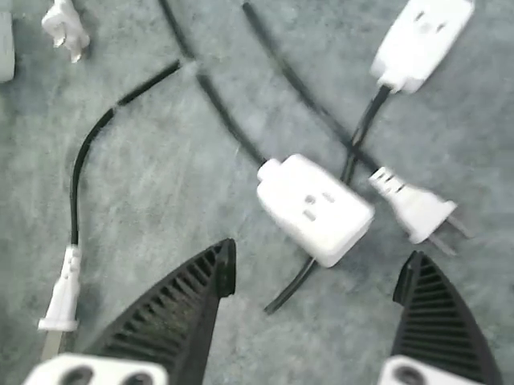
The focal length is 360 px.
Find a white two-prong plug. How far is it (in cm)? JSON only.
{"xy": [422, 212], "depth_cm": 17.4}
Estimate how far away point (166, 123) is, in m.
0.21
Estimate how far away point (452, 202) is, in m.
0.18
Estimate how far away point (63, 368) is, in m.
0.07
